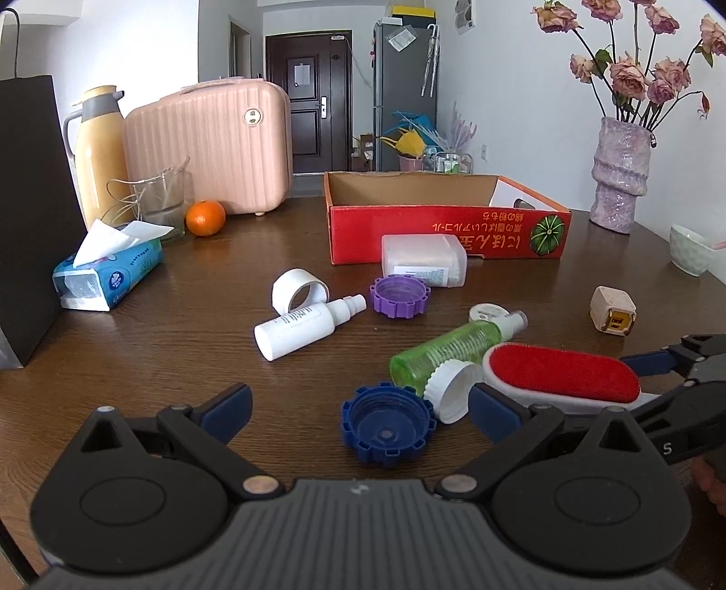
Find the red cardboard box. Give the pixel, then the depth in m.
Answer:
(499, 235), 0.390 m

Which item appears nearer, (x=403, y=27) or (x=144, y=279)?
(x=144, y=279)

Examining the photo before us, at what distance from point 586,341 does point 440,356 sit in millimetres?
169

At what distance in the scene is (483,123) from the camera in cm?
172.1

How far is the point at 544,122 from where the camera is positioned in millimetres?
1098

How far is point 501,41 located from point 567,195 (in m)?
0.996

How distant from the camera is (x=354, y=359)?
0.256 meters

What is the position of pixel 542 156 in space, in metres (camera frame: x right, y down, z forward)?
(0.749, -0.606, 1.169)

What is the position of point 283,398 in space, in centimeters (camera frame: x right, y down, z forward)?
(-5.3, 6.5, 22.1)

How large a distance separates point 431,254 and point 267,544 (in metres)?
0.311

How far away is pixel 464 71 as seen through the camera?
184.1 centimetres

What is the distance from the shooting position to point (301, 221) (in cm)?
52.5

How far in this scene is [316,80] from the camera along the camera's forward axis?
12.583ft

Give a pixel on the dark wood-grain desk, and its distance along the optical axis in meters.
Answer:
(181, 354), 0.255 meters

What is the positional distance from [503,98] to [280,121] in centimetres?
147.8

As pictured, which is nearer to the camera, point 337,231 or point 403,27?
point 337,231

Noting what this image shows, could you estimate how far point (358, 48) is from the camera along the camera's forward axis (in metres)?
3.583

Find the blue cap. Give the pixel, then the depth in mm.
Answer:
(388, 429), 192 mm

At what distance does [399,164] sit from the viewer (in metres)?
2.802

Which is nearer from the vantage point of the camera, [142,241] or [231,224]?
[142,241]
